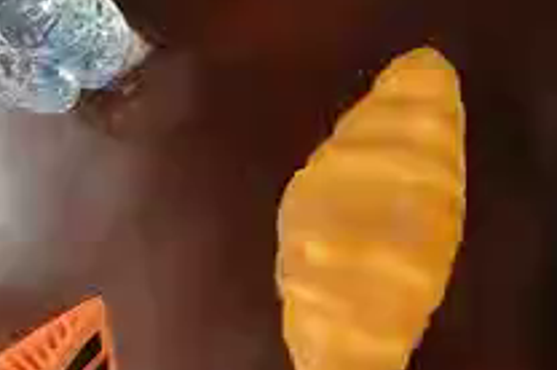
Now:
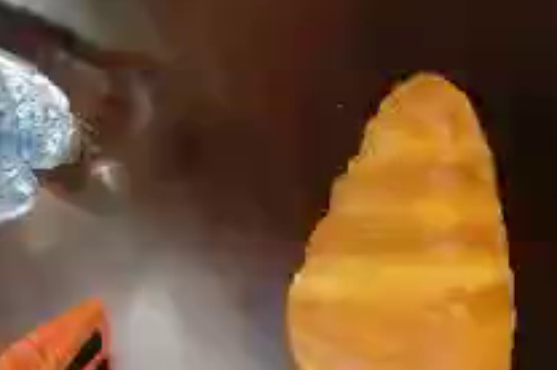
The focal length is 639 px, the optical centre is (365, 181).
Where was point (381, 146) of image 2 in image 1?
[387, 87]
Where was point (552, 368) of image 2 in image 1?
[481, 302]
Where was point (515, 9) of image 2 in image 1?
[492, 33]
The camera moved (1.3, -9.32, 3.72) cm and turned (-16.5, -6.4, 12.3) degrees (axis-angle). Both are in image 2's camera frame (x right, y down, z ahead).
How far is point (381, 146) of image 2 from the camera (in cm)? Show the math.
Match in image 1: (387, 87)
Lens distortion: small
Corrected for the turn = (387, 87) rotated by (16.5, 6.4, -12.3) degrees = (420, -127)
Disparity in y = -127 - 146 = -273 px
Pixels from centre = -127 - 181 = -308 px
Depth = (focal length · move down - pixels from centre · move ahead) / disparity = (639 · (-9.32) - (-308) · 3.72) / (-273) = (-5955.48 - (-1145.76)) / (-273) = -4809.72 / (-273) = 17.6 cm
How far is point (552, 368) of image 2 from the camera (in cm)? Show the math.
Match in image 1: (481, 302)
Lens distortion: small
Corrected for the turn = (481, 302) rotated by (16.5, 6.4, -12.3) degrees = (559, 82)
Disparity in y = 82 - 368 = -286 px
Pixels from centre = 82 - 181 = -99 px
Depth = (focal length · move down - pixels from centre · move ahead) / disparity = (639 · (-9.32) - (-99) · 3.72) / (-286) = (-5955.48 - (-368.28)) / (-286) = -5587.2 / (-286) = 19.5 cm
